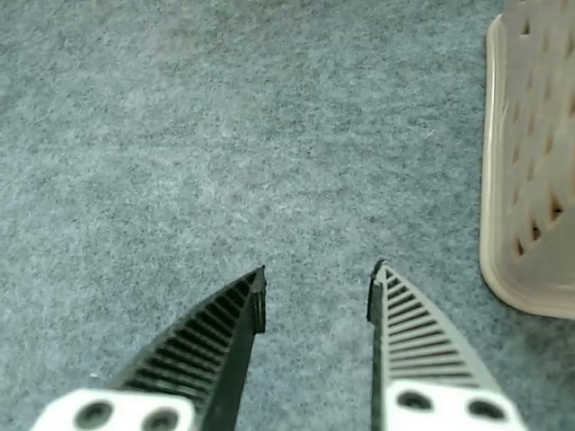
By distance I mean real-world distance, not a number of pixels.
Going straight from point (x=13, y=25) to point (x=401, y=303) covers 12.9 inches.
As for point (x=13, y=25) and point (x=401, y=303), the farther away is point (x=13, y=25).
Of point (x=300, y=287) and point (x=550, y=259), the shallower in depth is point (x=550, y=259).
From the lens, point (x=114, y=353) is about 6.8 inches away.
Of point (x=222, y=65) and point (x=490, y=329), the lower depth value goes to point (x=490, y=329).
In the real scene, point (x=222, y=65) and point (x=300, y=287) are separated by 5.2 inches, point to point.
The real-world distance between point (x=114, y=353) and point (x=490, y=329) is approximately 5.9 inches.
